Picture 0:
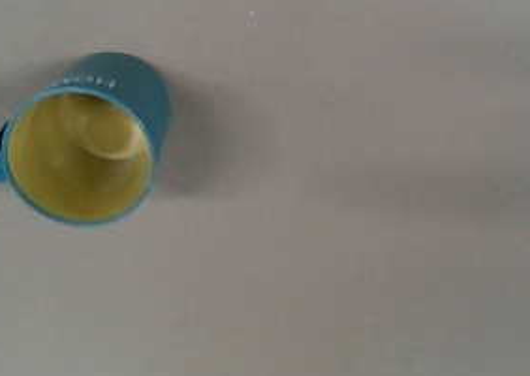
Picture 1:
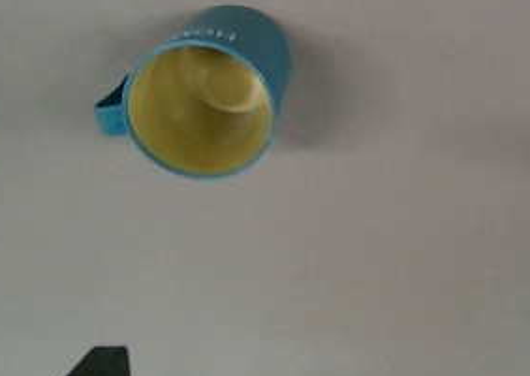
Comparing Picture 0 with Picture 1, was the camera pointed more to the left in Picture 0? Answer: no
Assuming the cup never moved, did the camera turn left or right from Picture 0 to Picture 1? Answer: left
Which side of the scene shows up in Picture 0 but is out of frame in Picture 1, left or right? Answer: right
